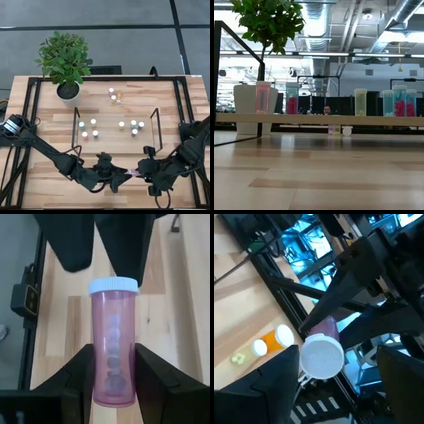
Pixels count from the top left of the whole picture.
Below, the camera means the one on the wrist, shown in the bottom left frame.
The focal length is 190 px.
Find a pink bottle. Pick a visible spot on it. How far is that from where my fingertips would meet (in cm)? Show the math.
Where the fingertips would meet: pixel (111, 352), depth ≈ 10.9 cm
Pink bottle: pixel (113, 342), depth ≈ 9.1 cm
Forward = object depth − fingertip depth = 9.1 − 10.9 = -1.8 cm
Right of the fingertips ≈ -0.1 cm
Down from the fingertips ≈ -0.8 cm
Total distance = √(forward² + right² + down²) = √((-1.8)² + (-0.1)² + (-0.8)²) = 2.0 cm
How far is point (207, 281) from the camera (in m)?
0.28
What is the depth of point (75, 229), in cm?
7.0
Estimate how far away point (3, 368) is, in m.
1.14
